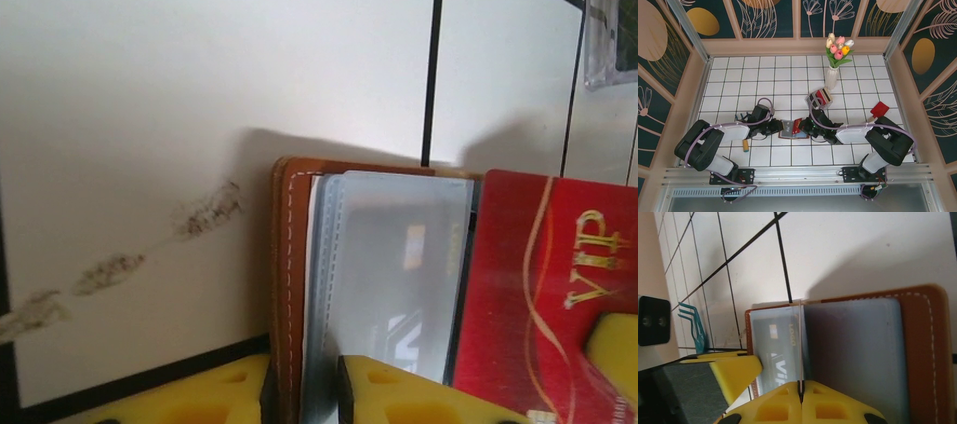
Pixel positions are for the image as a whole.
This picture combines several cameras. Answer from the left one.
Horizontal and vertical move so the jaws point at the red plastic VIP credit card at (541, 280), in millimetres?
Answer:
right: 68 millimetres, then up: 1 millimetre
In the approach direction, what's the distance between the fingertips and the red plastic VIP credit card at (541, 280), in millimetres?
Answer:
34 millimetres
